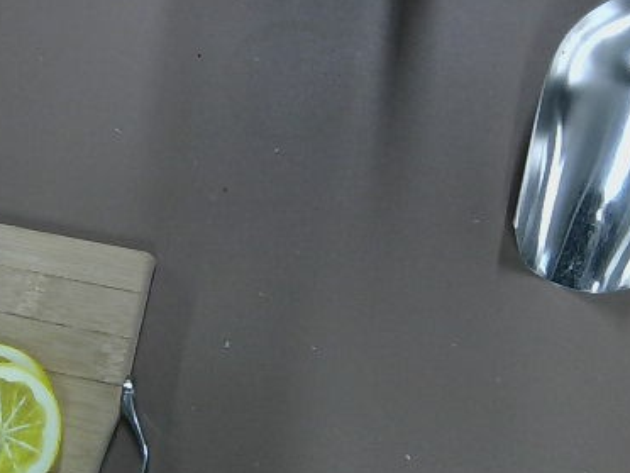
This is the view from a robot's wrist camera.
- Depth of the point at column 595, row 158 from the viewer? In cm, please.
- 38.6 cm
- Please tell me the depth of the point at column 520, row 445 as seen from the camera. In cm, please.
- 39.0 cm
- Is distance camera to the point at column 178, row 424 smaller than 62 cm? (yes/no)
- yes
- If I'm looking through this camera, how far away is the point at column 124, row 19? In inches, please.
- 16.5 in
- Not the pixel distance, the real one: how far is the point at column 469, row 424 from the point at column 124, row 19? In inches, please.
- 10.9 in
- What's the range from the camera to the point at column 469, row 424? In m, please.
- 0.391 m
